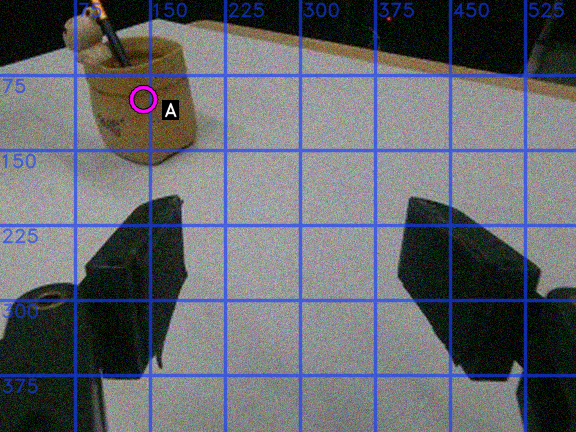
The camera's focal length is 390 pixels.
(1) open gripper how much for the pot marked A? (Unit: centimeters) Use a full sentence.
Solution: The span of the pot marked A from edge to edge is 7.5 centimeters.
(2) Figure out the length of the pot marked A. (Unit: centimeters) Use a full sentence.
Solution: Physically, the pot marked A is about 10.7 centimeters in length.
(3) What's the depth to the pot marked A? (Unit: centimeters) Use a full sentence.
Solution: From the lens, the pot marked A is about 27.5 centimeters away.
